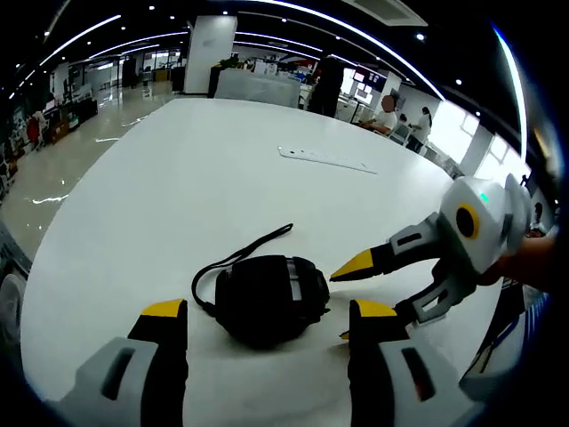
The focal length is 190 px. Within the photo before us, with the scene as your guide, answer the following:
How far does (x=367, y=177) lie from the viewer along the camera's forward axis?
46.7 centimetres

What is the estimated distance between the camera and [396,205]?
0.400 meters

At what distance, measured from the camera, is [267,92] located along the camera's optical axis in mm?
908

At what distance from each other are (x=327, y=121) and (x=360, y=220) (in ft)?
2.374

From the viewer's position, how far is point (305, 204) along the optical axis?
1.061ft

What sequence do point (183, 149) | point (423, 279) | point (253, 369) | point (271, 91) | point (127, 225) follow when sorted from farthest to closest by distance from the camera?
point (271, 91) > point (183, 149) > point (423, 279) > point (127, 225) > point (253, 369)

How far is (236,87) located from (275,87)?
0.738ft

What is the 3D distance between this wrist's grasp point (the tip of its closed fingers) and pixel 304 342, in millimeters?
90

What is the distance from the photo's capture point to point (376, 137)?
3.021ft

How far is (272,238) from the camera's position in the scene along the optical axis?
0.255 metres

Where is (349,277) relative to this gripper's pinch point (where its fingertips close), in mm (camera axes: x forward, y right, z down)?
(64, 72, 2)

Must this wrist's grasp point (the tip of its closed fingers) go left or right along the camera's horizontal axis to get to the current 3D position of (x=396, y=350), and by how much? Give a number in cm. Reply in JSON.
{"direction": "right", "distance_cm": 4.4}

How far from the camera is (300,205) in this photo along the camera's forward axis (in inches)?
12.46

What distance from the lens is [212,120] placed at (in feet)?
1.793

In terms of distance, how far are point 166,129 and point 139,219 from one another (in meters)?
0.373

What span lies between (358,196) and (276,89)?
0.894 meters

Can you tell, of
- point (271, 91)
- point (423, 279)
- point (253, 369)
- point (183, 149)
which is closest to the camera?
point (253, 369)

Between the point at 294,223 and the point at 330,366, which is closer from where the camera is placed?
the point at 330,366

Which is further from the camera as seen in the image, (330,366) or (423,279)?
(423,279)

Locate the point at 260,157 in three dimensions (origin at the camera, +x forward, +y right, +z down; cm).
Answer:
(41.0, -3.8, -13.9)

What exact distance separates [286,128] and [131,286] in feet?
2.047

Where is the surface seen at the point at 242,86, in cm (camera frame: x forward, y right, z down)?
(86.6, -19.4, -74.3)

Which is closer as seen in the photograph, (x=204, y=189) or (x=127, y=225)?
(x=127, y=225)

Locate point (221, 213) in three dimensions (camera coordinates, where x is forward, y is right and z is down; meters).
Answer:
(0.269, -0.081, -0.008)

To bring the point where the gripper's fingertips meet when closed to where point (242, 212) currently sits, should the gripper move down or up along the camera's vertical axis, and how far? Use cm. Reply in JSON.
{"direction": "up", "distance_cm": 6.8}

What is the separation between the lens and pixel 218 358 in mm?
138

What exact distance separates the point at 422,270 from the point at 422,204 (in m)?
0.301
